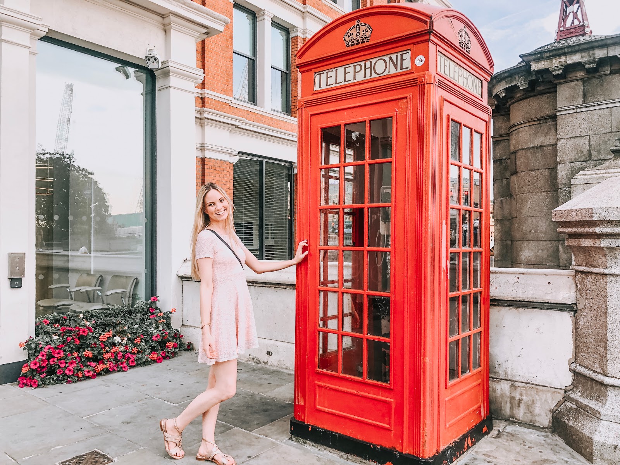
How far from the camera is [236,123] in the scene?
35.9 feet

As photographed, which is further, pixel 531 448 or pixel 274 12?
pixel 274 12

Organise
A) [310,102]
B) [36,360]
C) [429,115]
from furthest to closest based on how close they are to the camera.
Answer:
[36,360] → [310,102] → [429,115]

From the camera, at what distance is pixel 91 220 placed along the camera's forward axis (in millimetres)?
6781

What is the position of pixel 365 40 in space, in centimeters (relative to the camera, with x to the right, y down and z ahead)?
(41, -143, 333)

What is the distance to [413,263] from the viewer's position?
312cm

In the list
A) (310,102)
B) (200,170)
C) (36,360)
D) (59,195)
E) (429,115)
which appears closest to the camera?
(429,115)

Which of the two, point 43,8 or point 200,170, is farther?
point 200,170

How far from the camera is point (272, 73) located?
12617 millimetres

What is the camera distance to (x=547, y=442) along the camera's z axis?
3678 mm

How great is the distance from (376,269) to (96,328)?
446 centimetres

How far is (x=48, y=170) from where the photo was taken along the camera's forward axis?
625 cm

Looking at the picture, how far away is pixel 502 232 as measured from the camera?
355 inches

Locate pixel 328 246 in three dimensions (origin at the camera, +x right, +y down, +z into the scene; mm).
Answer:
(146, 109, 3543)

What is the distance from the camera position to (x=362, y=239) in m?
3.37

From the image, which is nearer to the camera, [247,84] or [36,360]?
[36,360]

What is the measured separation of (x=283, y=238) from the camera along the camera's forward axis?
506 inches

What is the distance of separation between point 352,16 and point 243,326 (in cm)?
248

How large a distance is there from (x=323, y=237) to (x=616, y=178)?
2.56m

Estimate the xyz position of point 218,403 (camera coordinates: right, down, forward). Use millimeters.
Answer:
(-686, 1289, 3359)

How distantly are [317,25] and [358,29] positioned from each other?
11.3 metres

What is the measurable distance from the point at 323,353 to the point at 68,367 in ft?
11.5

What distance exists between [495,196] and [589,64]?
3.03 metres
